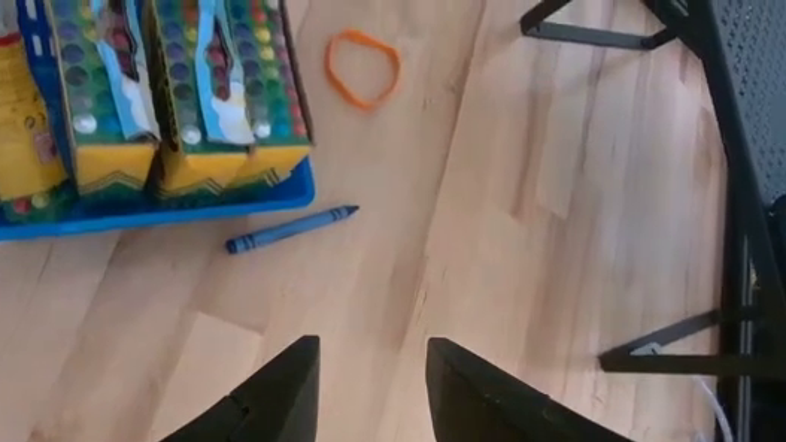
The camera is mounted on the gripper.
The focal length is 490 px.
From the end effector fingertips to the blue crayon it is 20 centimeters.
